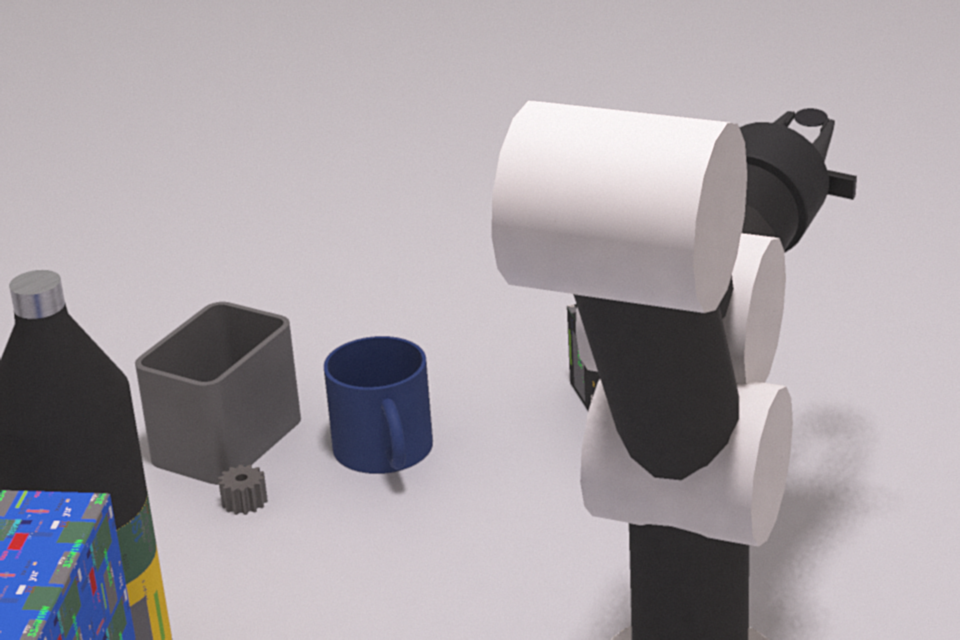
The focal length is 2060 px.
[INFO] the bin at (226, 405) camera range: 153 centimetres
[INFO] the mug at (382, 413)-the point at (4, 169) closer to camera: the mug at (382, 413)
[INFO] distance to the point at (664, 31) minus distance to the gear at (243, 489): 77 centimetres
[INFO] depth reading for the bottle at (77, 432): 120 centimetres
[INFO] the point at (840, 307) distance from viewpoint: 174 centimetres
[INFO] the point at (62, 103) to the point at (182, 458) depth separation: 64 centimetres
